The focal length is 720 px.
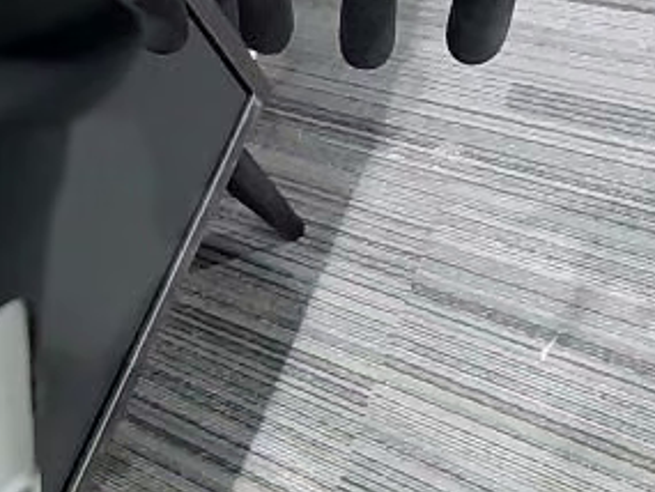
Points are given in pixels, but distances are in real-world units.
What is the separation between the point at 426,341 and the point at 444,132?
20.3 cm

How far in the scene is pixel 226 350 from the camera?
68.2 cm

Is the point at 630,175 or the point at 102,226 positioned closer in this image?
the point at 102,226

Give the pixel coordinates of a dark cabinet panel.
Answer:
(132, 251)

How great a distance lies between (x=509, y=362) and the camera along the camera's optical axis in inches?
24.12

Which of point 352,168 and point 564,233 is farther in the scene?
point 352,168

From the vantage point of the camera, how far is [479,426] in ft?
1.98

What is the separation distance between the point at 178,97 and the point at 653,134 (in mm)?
431

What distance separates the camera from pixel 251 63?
0.49 metres

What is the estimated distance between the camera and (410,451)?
2.004 feet

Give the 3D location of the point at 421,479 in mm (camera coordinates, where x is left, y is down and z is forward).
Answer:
(-76, 189, 602)

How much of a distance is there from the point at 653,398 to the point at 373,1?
50.7cm

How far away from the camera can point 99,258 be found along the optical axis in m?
0.42

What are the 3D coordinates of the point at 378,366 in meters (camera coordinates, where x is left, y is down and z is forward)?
(-0.044, 0.105, 0.639)

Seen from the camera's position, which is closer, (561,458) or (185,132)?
(185,132)

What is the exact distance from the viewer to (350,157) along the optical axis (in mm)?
712

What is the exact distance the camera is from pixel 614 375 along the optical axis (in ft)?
1.93

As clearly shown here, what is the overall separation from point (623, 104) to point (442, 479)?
0.37m
